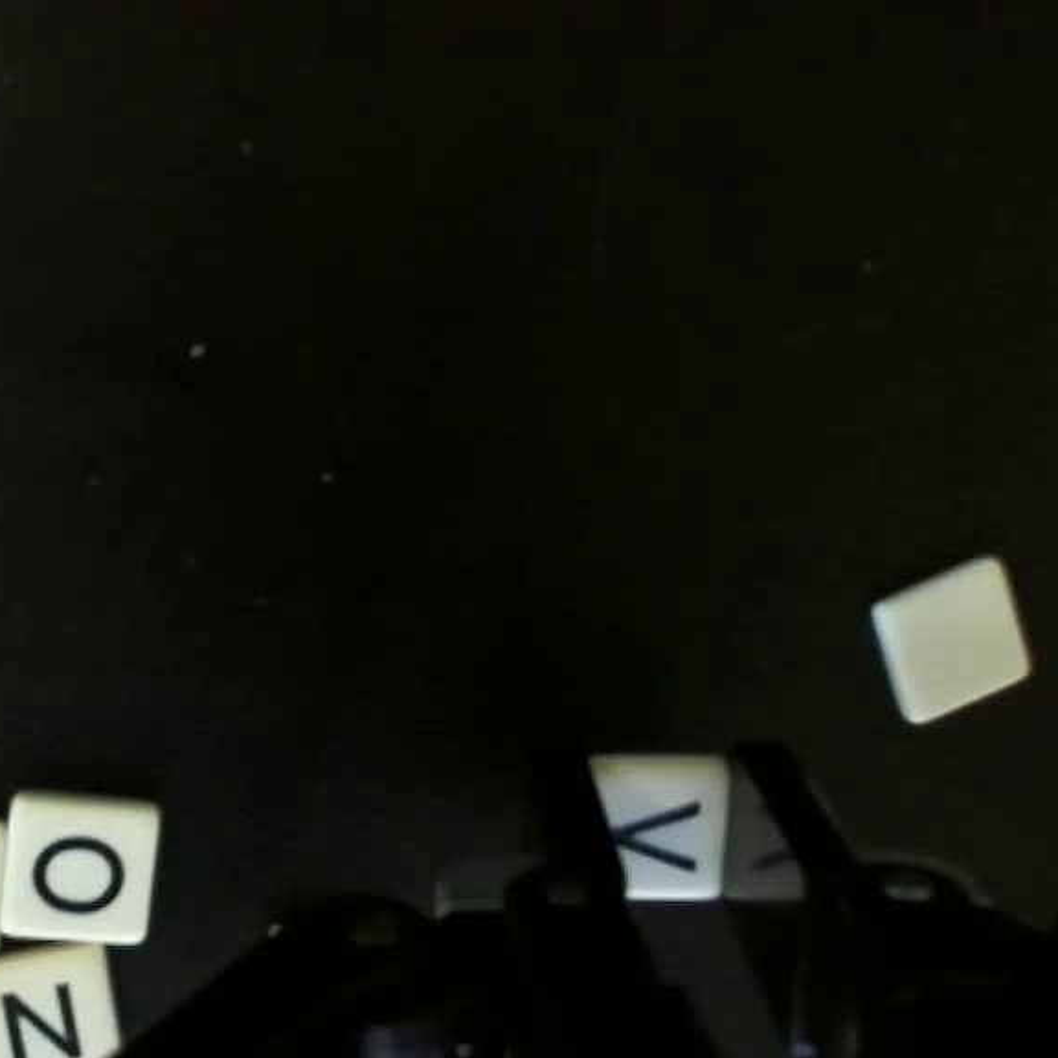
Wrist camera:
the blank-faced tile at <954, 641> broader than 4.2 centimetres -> no
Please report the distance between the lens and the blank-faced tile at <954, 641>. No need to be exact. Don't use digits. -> nineteen centimetres
